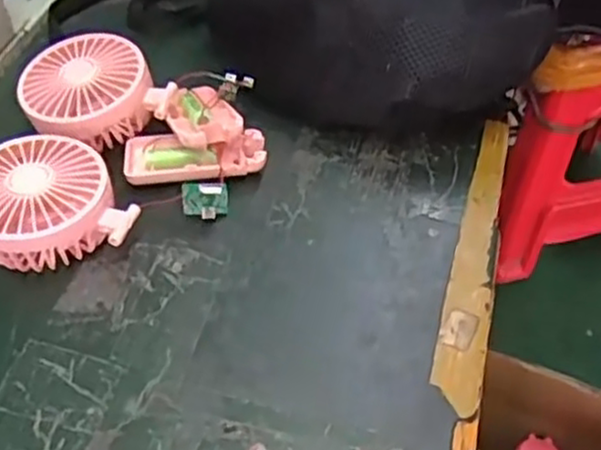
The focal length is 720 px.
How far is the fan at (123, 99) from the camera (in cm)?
50.4
